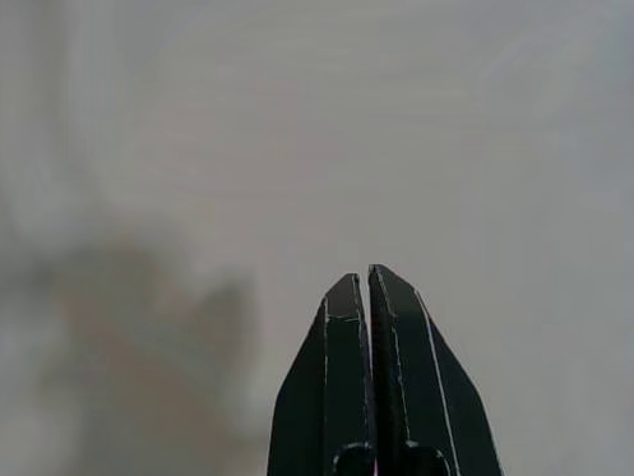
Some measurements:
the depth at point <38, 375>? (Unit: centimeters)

21.9

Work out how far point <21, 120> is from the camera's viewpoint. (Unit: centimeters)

26.2

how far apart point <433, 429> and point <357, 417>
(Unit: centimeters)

1.0

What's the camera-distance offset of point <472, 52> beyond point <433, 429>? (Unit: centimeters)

21.8

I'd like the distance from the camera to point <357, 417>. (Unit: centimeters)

7.0

